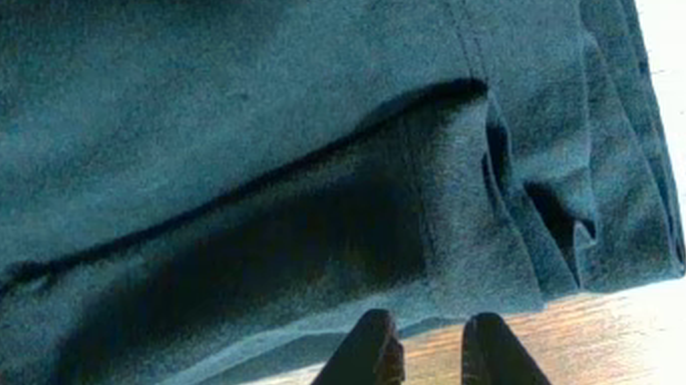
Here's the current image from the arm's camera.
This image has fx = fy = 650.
Q1. lateral/vertical alignment correction for the trousers @ (195,111)
(in centimetres)
A1. left 5.3 centimetres; up 1.0 centimetres

Q2. How far is the trousers @ (195,111) from me, looking through this camera in centimetres?
A2. 14.6 centimetres

